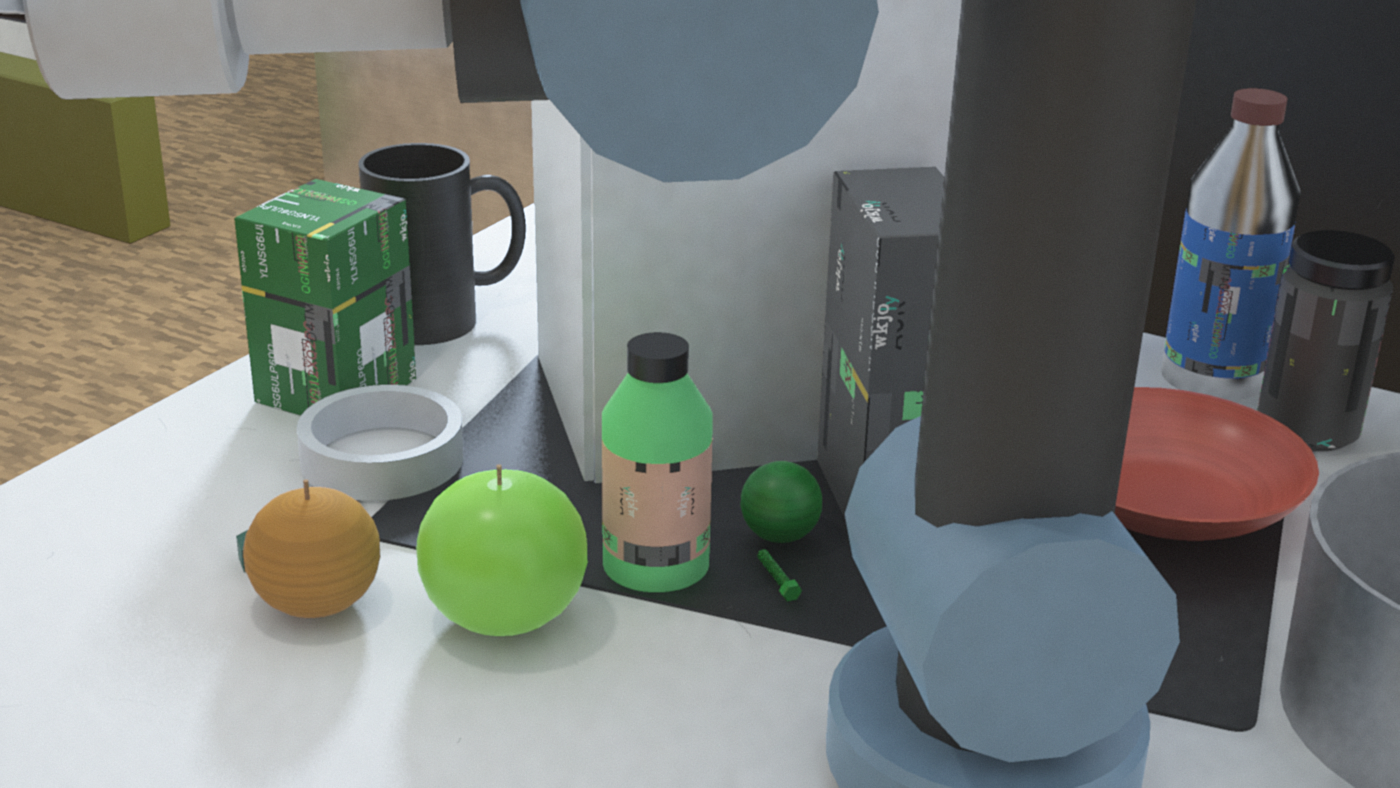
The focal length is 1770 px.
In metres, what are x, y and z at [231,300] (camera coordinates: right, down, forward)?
(-0.811, -0.162, 3.064)

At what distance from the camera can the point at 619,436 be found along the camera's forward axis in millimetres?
856

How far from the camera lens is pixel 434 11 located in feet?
1.78

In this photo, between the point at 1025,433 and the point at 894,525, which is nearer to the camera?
the point at 1025,433

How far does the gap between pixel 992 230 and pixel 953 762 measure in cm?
22.7

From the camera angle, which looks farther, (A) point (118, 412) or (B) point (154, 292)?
(B) point (154, 292)

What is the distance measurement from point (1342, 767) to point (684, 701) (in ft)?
0.96

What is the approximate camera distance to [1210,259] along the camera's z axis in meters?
1.06

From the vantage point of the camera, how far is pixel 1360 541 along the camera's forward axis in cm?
85.4

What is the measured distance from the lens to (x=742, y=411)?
98.6 cm

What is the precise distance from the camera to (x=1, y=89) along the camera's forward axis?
3286 mm

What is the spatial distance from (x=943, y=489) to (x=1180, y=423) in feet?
1.25

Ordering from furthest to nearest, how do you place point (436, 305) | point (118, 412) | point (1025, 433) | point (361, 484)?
point (118, 412) → point (436, 305) → point (361, 484) → point (1025, 433)

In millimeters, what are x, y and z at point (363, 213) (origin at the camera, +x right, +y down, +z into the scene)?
(-194, -104, 1019)

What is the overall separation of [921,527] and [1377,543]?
0.942 ft

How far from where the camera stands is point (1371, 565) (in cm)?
86.4

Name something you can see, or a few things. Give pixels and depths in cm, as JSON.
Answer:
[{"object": "mug", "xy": [442, 231], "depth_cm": 111.1}, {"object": "bolt", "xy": [780, 577], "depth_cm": 89.1}]

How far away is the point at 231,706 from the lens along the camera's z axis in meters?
0.81
